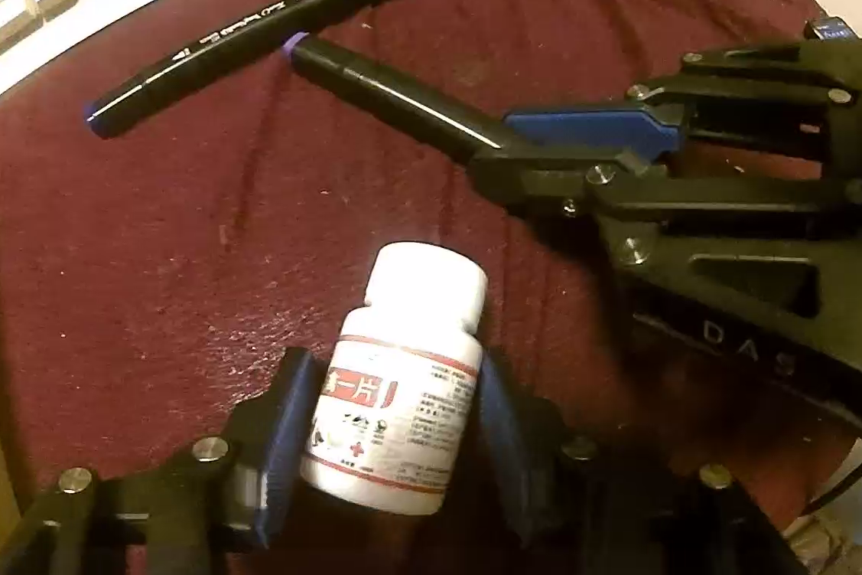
1. Would you mind estimating how wide the white pill bottle at pixel (392, 410) is, in centimetres? No need to be exact. Use a full sentence.
Measured across, the white pill bottle at pixel (392, 410) comes to 3 cm.
2. How far is the white pill bottle at pixel (392, 410) from where the picture was taken, in centimetres? No need to be exact. Use a full sentence.
The camera sees the white pill bottle at pixel (392, 410) at a depth of 9 cm.
3. What is the distance between the camera and the dark red cloth at pixel (154, 264), in centimetres? No need to be exact. Use a full sentence.
The distance between the lens and the dark red cloth at pixel (154, 264) is 14 cm.
